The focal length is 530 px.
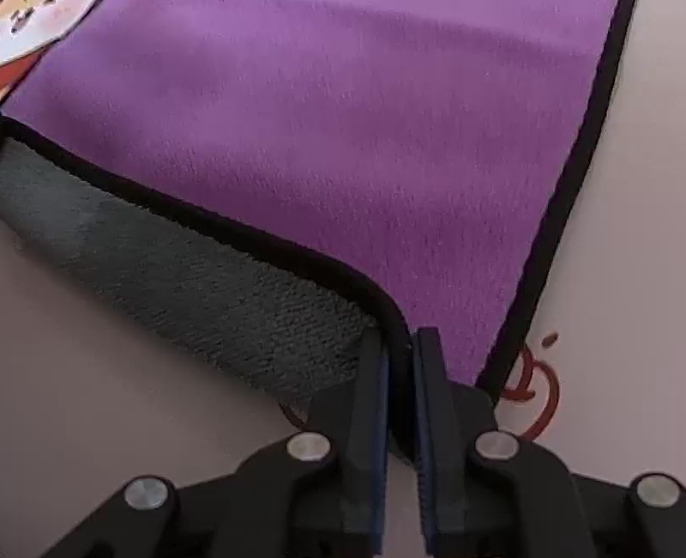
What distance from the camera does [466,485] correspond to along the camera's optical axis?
7.1 cm

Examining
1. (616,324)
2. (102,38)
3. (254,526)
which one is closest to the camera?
(254,526)

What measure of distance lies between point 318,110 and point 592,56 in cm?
10.9

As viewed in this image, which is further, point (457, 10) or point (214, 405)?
point (457, 10)

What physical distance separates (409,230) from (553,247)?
46mm

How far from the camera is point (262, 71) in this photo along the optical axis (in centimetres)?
20.5

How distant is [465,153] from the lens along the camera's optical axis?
169 millimetres

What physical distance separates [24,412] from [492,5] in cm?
25.9

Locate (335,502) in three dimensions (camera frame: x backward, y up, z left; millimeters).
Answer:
(-71, -32, 2)

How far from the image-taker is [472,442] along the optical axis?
0.075 metres

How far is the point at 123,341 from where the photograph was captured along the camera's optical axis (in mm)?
182

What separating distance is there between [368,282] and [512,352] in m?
0.051

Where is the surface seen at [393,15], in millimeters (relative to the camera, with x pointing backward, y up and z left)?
(-201, 111, -20)

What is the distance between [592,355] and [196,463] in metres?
0.127

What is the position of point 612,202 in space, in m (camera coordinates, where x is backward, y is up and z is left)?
(-0.155, 0.023, -0.088)

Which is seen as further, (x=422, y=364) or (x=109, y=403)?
(x=109, y=403)

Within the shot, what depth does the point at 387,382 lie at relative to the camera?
0.102m

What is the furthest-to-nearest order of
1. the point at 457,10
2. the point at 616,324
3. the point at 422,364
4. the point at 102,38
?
1. the point at 102,38
2. the point at 457,10
3. the point at 616,324
4. the point at 422,364

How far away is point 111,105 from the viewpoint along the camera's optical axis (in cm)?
22.1

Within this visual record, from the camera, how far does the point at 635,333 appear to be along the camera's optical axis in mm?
139

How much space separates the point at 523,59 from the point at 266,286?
0.130 meters

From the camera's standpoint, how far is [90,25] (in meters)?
0.258

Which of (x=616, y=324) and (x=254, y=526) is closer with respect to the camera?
(x=254, y=526)
